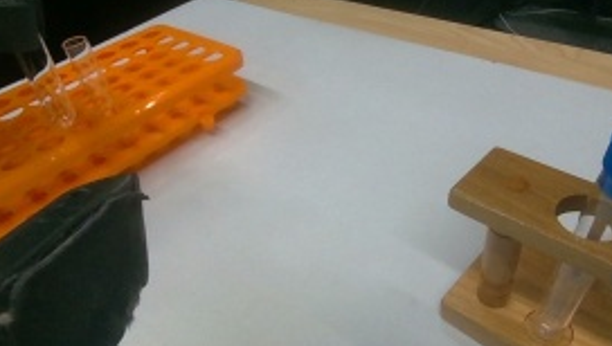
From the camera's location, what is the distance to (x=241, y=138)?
37.8 centimetres

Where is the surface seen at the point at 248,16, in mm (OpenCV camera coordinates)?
(-65, -180, 562)

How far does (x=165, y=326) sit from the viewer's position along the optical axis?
257mm

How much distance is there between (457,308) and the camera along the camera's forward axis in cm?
22.2

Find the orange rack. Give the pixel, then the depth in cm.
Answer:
[68,138], 32.0 cm

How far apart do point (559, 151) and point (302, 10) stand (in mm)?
386

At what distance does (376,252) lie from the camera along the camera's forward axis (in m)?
0.27

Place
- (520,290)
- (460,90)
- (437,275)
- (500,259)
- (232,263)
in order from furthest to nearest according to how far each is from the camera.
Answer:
(460,90) → (232,263) → (437,275) → (520,290) → (500,259)

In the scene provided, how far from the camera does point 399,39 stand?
508 millimetres

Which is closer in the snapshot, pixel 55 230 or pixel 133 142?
pixel 55 230

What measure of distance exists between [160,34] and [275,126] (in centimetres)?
14.6

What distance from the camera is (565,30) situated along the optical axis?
1.70 metres

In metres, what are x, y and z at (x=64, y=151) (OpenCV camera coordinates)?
(-0.151, -0.013, 0.312)

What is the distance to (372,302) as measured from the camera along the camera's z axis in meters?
0.25

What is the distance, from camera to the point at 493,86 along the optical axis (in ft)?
1.26

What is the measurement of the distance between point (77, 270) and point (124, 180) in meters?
0.02

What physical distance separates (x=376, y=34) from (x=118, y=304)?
1.467 feet

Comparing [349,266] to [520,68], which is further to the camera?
[520,68]
